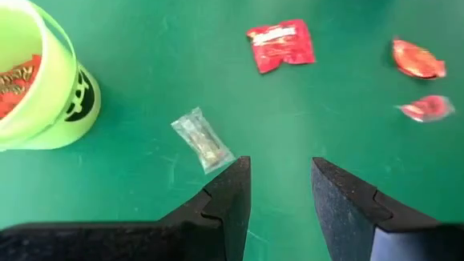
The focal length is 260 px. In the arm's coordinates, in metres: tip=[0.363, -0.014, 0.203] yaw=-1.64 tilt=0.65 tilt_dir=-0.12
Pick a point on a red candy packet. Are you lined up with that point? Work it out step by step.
Red candy packet: pixel (429, 109)
Going straight down, the gripper lands at: (261, 190)
Gap right in the image ≈ 0.216 m
Gap up in the image ≈ 0.101 m
Image right, in the arm's axes = (cos(yaw), sin(yaw)) = (cos(-1.64), sin(-1.64)) = (-0.069, -0.998)
Image up, in the arm's axes = (-sin(yaw), cos(yaw)) = (0.998, -0.069)
Move = gap right × image right + gap up × image up = 0.216 × (-0.069, -0.998) + 0.101 × (0.998, -0.069) = (0.086, -0.223) m
New position = tip + move = (0.363, -0.014) + (0.086, -0.223) = (0.449, -0.237) m
Distance to move = √(0.086² + (-0.223)²) = 0.239 m
Lined up (within 0.02 m)? 0.239 ≥ 0.02, so no
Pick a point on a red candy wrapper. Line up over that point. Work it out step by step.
Red candy wrapper: pixel (280, 41)
Going straight down, the gripper lands at: (261, 190)
Gap right in the image ≈ 0.024 m
Gap up in the image ≈ 0.189 m
Image right, in the arm's axes = (cos(yaw), sin(yaw)) = (cos(-1.64), sin(-1.64)) = (-0.069, -0.998)
Image up, in the arm's axes = (-sin(yaw), cos(yaw)) = (0.998, -0.069)
Move = gap right × image right + gap up × image up = 0.024 × (-0.069, -0.998) + 0.189 × (0.998, -0.069) = (0.187, -0.037) m
New position = tip + move = (0.363, -0.014) + (0.187, -0.037) = (0.550, -0.051) m
Distance to move = √(0.187² + (-0.037)²) = 0.191 m
Lined up to begin with (within 0.02 m)? 0.191 ≥ 0.02, so no
